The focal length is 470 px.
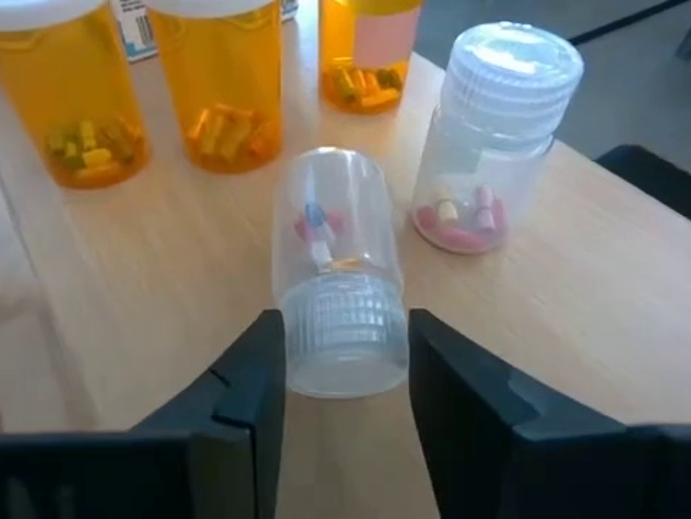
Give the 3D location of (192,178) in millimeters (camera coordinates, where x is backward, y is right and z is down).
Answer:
(-172, -58, -31)

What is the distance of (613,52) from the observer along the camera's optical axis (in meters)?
2.283

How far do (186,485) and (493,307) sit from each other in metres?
0.122

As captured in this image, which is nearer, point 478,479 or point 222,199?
point 478,479

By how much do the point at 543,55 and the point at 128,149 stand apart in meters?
0.134

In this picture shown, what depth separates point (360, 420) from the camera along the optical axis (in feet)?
0.395

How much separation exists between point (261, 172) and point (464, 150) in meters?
0.081

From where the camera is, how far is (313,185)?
4.88 inches

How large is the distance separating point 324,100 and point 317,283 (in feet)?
0.412

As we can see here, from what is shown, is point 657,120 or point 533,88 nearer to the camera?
point 533,88

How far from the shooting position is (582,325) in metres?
0.144

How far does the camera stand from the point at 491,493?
6.9 centimetres

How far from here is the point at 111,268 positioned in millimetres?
143

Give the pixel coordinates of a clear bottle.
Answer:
(330, 232)

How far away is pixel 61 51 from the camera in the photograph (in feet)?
0.414

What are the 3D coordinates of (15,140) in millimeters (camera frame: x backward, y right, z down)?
(-178, -134, -48)

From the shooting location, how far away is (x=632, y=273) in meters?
0.158

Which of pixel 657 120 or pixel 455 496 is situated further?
pixel 657 120
